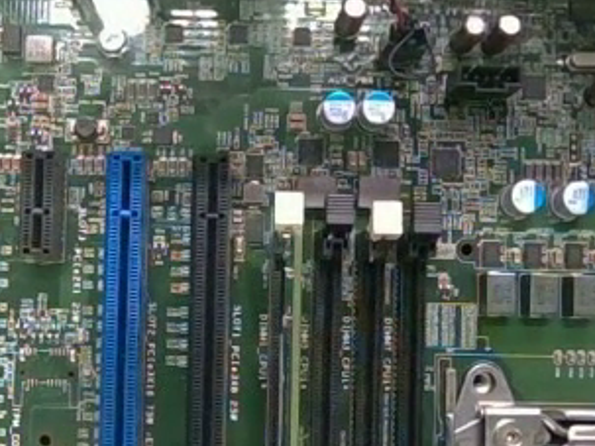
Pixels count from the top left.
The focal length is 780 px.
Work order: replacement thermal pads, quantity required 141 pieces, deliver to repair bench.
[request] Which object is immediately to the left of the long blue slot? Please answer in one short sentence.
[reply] A shorter black slot is immediately to the left of the long blue slot.
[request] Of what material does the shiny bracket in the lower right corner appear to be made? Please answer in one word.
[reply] Metal
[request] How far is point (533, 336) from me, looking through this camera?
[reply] 19.2 cm.
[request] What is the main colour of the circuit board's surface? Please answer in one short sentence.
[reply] The circuit board is mainly green.
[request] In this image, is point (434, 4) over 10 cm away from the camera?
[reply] Yes.
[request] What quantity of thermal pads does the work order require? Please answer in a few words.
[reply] 141 pieces
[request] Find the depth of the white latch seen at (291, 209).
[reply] The camera is 17.3 cm from the white latch seen at (291, 209).
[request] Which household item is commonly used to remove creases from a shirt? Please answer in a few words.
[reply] A clothes iron
